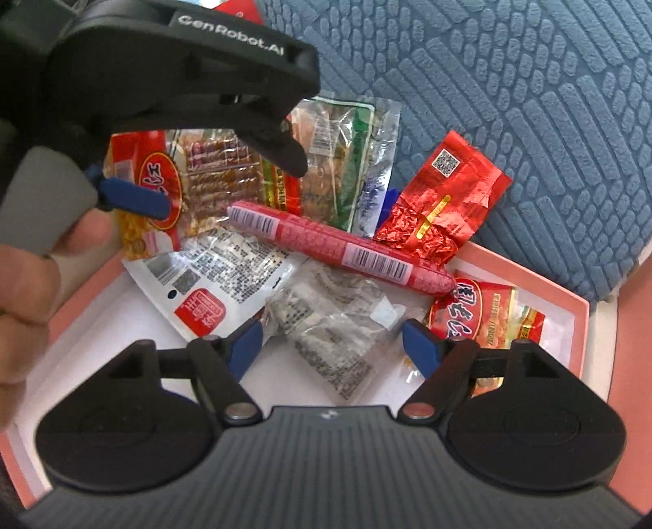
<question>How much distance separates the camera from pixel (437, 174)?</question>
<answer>0.18m</answer>
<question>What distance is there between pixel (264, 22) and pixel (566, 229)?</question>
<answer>0.26m</answer>
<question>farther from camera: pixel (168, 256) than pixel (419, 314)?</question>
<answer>Yep</answer>
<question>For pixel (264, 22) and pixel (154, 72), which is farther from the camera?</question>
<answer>Pixel (264, 22)</answer>
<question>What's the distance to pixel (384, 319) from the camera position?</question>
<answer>0.16m</answer>
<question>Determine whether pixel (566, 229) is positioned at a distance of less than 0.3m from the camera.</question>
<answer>Yep</answer>
